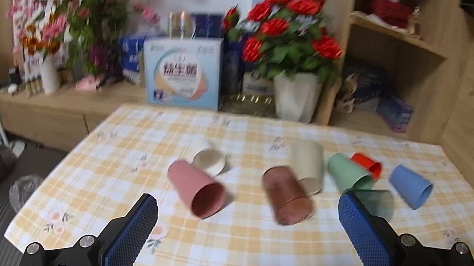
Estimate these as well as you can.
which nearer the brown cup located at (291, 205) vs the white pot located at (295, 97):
brown cup
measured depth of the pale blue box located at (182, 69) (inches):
28.5
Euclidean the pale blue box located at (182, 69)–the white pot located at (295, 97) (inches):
15.3
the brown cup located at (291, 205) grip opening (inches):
2.3
